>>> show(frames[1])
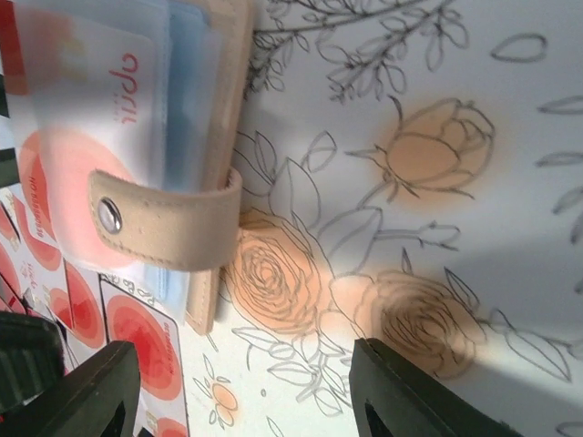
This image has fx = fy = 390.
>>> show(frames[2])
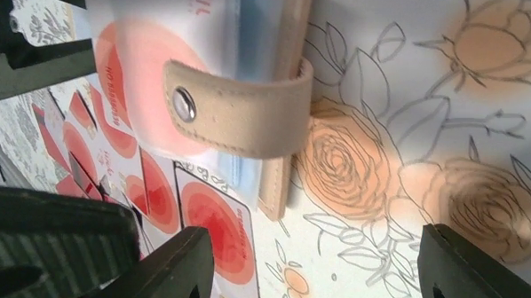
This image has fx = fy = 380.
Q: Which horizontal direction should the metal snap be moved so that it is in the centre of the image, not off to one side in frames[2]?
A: right
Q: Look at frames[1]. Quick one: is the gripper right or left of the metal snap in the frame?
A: right
